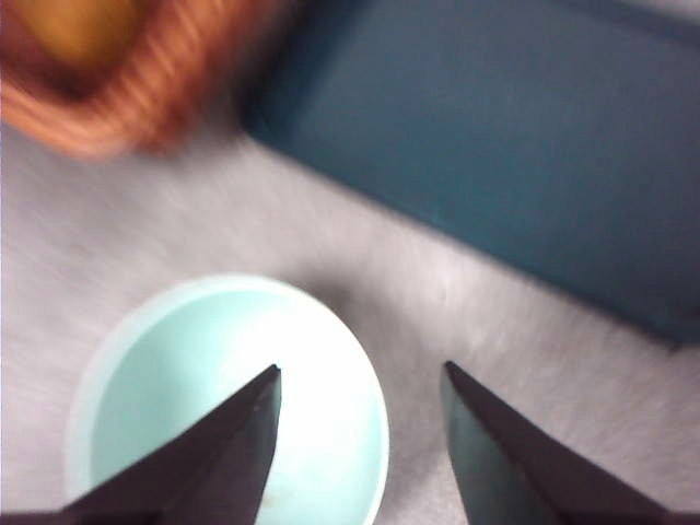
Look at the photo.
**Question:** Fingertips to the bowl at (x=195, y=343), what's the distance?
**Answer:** 128 millimeters.

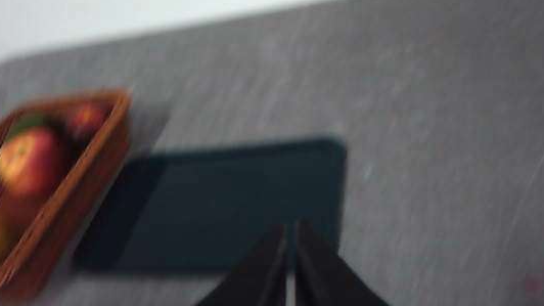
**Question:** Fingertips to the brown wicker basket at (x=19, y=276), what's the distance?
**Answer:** 398 millimeters.

